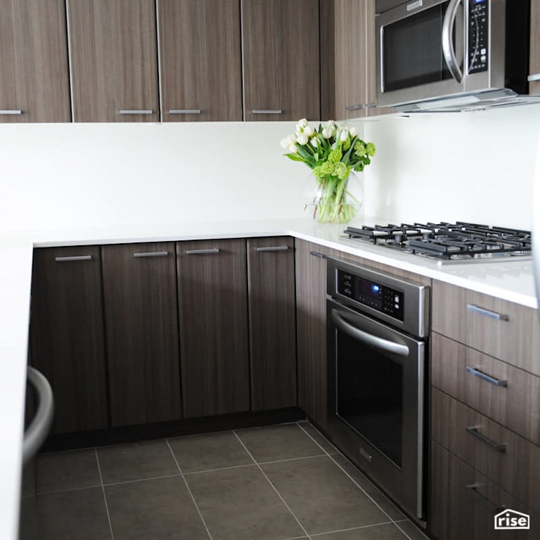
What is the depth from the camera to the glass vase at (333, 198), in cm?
362.9
